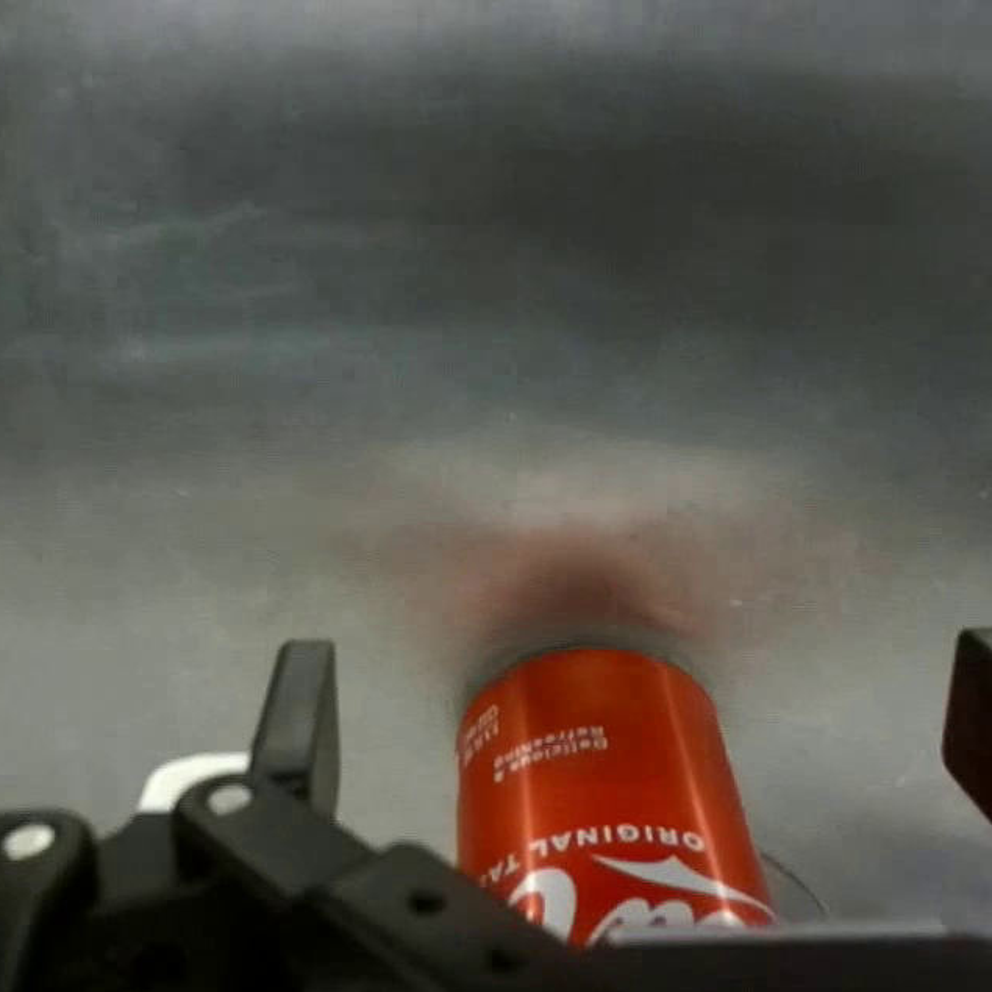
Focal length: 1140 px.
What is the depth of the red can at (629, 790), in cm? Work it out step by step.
Actual span ≈ 5.3 cm
Edge pixels: (457, 810), (735, 779)
Apparent span = √((735 - 457)² + (810 - 779)²) = 280 px
Distance = focal length × actual span / apparent span = 1140 × 5.3 / 280 = 21.6 cm
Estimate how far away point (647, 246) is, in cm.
19.0
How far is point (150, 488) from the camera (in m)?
0.21
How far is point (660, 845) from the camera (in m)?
0.19
